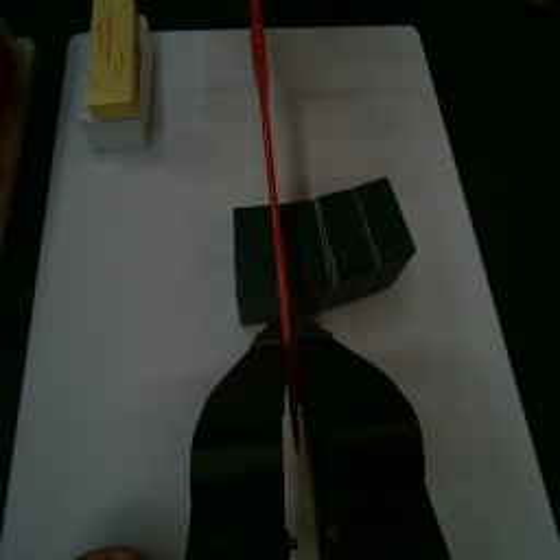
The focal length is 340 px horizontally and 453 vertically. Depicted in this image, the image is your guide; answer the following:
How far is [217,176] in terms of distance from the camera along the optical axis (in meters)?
0.238

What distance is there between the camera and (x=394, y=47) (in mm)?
276

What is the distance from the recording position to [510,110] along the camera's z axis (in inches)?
10.82

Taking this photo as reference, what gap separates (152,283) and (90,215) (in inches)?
2.22

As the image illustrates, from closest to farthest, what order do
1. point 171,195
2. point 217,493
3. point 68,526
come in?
point 217,493 → point 68,526 → point 171,195

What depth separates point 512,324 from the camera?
0.225 meters

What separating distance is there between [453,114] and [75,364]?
29.9 centimetres

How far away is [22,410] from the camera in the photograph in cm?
19.1

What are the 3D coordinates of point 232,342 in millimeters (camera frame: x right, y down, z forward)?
(-29, 27, 207)

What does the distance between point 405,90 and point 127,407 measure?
26.0 cm

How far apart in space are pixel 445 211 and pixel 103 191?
23.7cm

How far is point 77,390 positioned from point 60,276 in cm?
5.6

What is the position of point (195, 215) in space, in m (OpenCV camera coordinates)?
(-0.057, -0.034, 0.229)

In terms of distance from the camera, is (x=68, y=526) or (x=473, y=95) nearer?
(x=68, y=526)

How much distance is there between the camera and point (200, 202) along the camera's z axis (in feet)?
0.761

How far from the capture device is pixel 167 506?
183 mm

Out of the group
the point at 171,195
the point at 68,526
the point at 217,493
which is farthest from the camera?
the point at 171,195

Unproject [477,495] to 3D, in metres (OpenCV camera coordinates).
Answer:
(0.112, 0.091, 0.193)

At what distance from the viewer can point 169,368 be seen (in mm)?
202

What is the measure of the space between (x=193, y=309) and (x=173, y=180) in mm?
72

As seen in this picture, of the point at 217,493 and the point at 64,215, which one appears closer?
the point at 217,493

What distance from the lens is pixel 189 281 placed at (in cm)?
21.6

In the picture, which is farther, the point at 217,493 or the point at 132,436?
the point at 132,436
